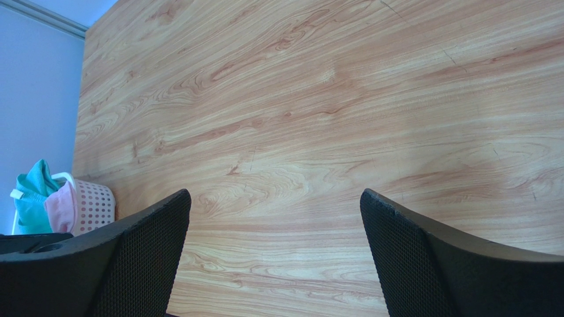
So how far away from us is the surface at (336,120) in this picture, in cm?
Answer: 31.2 cm
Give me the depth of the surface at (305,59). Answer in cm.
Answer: 34.8 cm
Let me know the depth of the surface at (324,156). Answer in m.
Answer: 0.315 m
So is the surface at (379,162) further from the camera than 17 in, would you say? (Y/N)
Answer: N
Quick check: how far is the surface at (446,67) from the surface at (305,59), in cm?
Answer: 15.6 cm
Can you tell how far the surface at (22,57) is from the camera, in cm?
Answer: 72.7 cm
